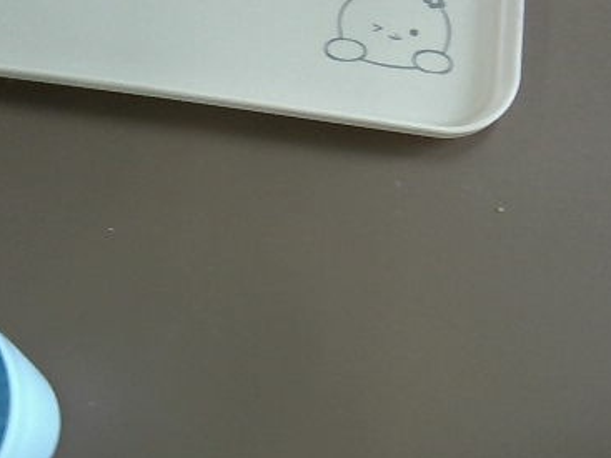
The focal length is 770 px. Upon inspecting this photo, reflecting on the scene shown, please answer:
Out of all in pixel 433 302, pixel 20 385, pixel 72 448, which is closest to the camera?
pixel 20 385

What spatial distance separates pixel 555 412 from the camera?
317 mm

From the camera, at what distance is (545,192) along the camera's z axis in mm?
347

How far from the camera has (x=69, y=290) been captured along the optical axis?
0.328m

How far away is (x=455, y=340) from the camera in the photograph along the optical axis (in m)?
0.325

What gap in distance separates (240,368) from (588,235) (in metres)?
0.164

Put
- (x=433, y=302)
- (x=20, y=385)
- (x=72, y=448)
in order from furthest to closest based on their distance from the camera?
1. (x=433, y=302)
2. (x=72, y=448)
3. (x=20, y=385)

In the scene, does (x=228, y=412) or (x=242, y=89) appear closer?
(x=228, y=412)

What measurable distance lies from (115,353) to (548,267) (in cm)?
19.0

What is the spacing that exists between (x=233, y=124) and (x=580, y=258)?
16.6 centimetres

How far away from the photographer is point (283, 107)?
0.347 metres

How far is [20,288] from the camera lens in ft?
1.076

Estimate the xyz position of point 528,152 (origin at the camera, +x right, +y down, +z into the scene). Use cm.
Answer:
(10.2, -3.5, 35.3)

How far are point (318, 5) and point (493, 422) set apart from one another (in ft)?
0.684

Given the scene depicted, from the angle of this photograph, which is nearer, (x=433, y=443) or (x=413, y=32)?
(x=433, y=443)

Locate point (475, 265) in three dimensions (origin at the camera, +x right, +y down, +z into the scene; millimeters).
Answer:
(74, 16, 336)

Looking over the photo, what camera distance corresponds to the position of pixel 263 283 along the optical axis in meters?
0.331

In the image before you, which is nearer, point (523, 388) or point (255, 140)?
point (523, 388)

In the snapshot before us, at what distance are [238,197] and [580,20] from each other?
18.7cm

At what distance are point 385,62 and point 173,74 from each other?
3.88 inches

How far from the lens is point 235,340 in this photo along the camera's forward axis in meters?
0.323

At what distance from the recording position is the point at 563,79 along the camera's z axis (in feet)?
1.199

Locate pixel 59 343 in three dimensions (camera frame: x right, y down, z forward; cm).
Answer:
(-10.3, 4.8, 32.1)
